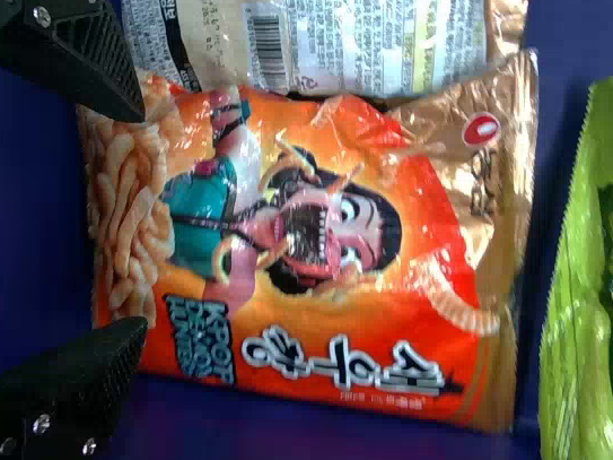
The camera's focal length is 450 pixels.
Depth-wise, which is further back, the surface at [524, 234] or the surface at [110, 276]?
=> The surface at [110, 276].
Point to the glossy orange snack bag, then give the depth in cm.
=> [423, 233], 17.6 centimeters
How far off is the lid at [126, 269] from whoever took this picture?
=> This photo doesn't show any lid.
